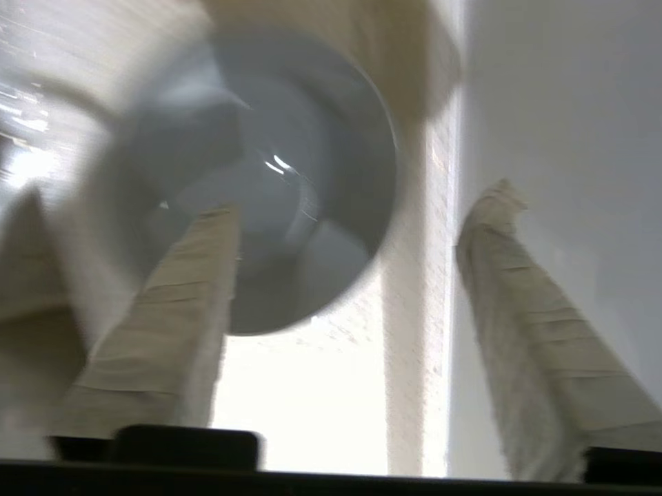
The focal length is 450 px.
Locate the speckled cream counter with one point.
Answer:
(307, 406)

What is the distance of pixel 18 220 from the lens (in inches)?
14.19

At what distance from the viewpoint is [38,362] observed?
1.232 feet

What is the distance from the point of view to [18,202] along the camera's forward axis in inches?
14.05

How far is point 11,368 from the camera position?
1.208 ft

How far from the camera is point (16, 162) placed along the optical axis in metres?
0.350

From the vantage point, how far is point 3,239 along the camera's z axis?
1.180 feet

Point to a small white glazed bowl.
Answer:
(258, 187)
